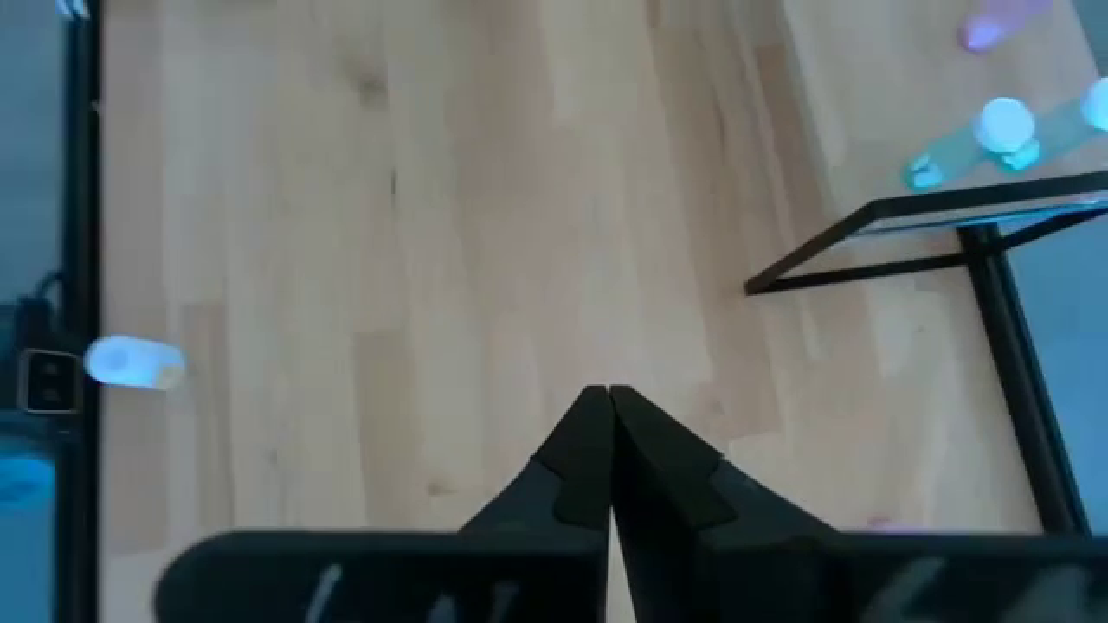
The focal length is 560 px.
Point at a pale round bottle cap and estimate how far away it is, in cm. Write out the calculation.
Location: (1006, 122)
Opposite edges: (983, 147), (1025, 105)
Apparent size = sqrt((1025 - 983)^2 + (147 - 105)^2) = 59 px
True size: about 2.9 cm
Distance from the camera = focal length * true size / apparent size = 560 * 2.9 / 59 = 27.5 cm
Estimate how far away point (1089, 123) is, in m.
0.287
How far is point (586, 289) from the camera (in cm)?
45.8
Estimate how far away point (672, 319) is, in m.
0.459
